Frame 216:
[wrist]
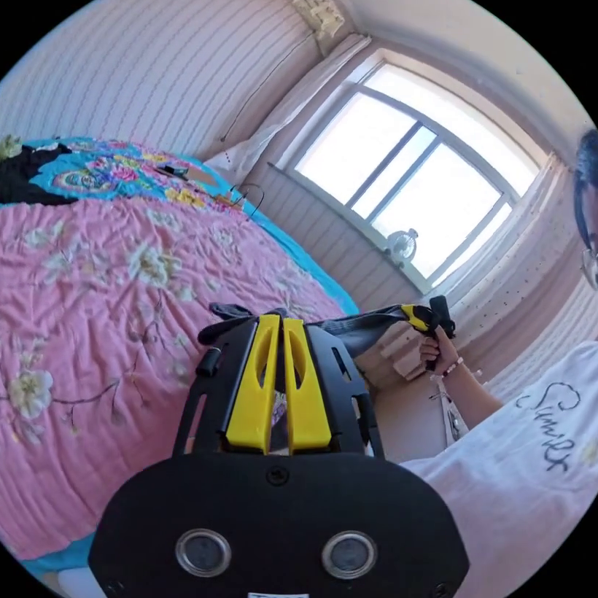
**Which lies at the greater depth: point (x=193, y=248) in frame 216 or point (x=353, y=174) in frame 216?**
point (x=353, y=174) in frame 216

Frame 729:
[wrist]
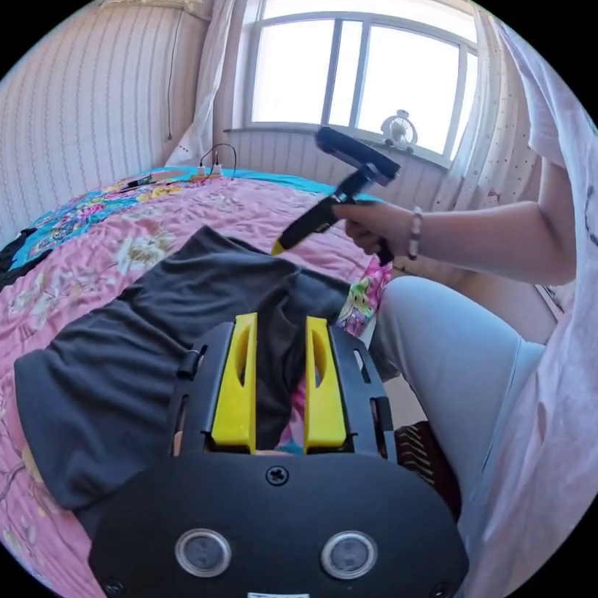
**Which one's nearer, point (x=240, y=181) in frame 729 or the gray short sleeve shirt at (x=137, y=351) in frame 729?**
gray short sleeve shirt at (x=137, y=351) in frame 729

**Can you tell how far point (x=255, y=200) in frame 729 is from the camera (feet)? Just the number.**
2.9

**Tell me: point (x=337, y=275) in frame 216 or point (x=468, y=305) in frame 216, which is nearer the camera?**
point (x=468, y=305) in frame 216

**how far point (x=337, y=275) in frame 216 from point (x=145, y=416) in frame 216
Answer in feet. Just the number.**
7.3

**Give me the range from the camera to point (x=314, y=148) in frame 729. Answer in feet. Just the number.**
5.9

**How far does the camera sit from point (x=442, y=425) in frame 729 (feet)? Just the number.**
0.9

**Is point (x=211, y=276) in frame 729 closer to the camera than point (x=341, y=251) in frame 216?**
yes

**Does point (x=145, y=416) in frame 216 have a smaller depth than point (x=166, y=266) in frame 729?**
yes

